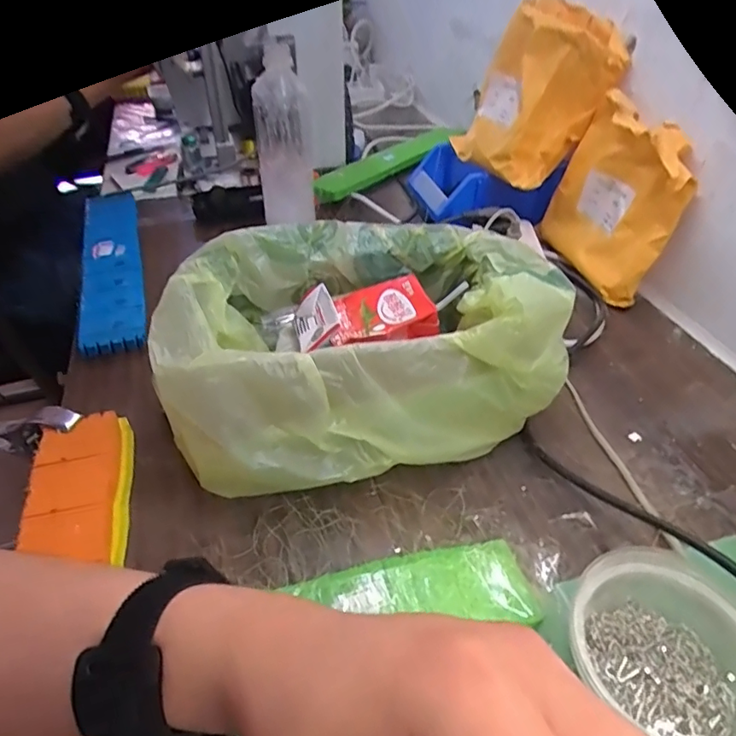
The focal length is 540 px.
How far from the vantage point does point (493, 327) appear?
1.134 ft

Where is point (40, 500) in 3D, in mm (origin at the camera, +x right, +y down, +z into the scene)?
(-218, 88, 360)

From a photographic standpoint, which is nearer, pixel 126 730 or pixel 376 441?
pixel 126 730

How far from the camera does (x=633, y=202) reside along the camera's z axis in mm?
544

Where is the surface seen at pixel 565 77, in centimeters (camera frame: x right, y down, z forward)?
(20.8, -30.6, 57.0)

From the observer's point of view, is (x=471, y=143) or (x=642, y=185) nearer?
(x=642, y=185)

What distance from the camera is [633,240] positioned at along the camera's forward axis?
1.780ft

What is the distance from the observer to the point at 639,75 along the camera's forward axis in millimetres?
558

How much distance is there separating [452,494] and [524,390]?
0.09 m

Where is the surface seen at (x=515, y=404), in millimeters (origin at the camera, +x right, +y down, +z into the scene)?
(103, 26, 380)

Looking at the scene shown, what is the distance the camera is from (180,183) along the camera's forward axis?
763 mm

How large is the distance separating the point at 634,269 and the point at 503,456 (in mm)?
263

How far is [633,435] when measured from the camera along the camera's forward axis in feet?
1.43

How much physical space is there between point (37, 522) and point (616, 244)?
22.17 inches

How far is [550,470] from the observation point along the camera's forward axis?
41.0 cm

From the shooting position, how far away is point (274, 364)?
0.34 meters

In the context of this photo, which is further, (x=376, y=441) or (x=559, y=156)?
(x=559, y=156)

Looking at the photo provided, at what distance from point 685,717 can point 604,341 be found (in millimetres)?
340

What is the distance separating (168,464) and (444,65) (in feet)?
2.86

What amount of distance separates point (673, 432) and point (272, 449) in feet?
1.05

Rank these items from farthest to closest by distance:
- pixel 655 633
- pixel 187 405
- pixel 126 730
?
pixel 187 405 → pixel 655 633 → pixel 126 730

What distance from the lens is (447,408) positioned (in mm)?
370

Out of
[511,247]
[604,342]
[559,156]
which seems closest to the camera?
[511,247]
